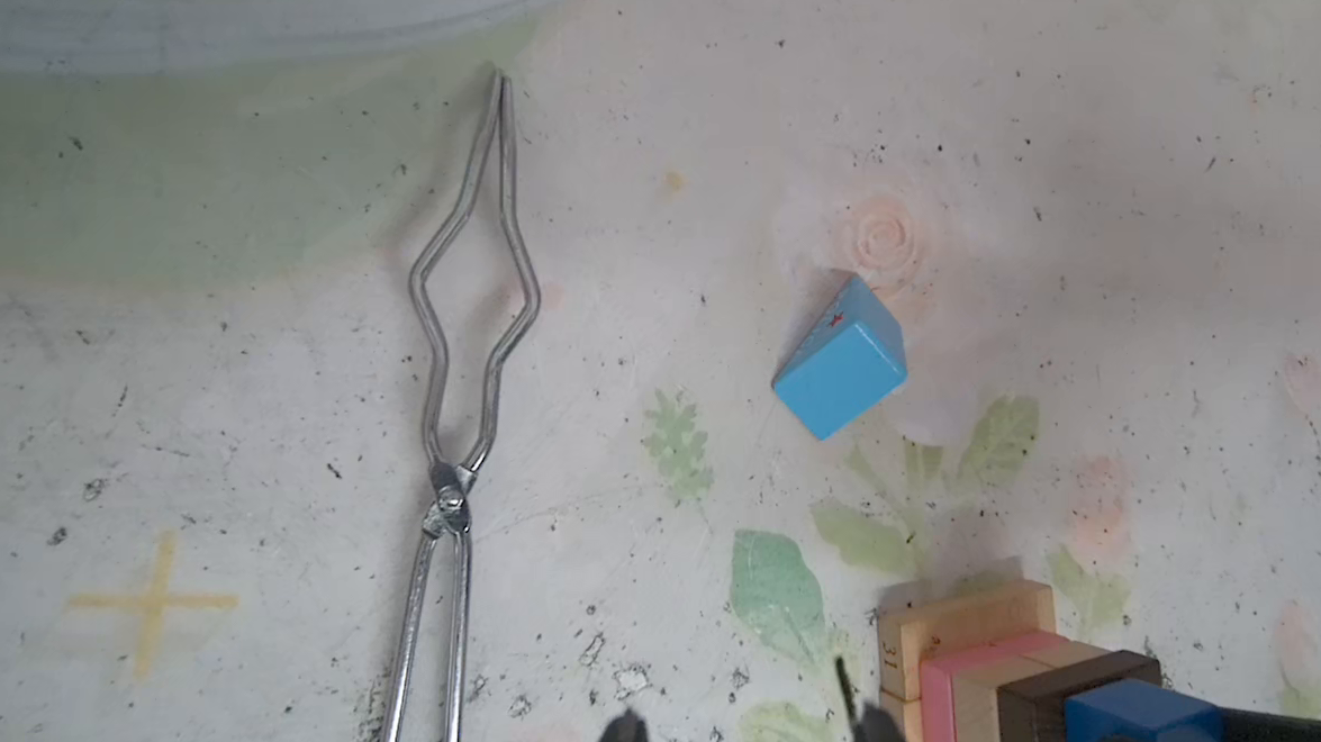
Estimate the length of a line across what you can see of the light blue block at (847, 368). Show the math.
Real size ≈ 3.3 cm
Edges: (811, 329), (877, 401)
Size in pixels = √((877 - 811)² + (401 - 329)²) = 98 px
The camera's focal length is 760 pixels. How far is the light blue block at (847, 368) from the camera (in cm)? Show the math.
Distance = focal length × real size / size in pixels = 760 × 3.3 / 98 = 25.6 cm
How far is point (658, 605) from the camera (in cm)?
24.1
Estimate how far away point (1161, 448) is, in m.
0.36
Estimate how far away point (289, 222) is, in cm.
20.6
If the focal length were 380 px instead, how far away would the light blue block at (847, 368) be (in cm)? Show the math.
Distance = focal length × real size / size in pixels = 380 × 3.3 / 98 = 12.8 cm
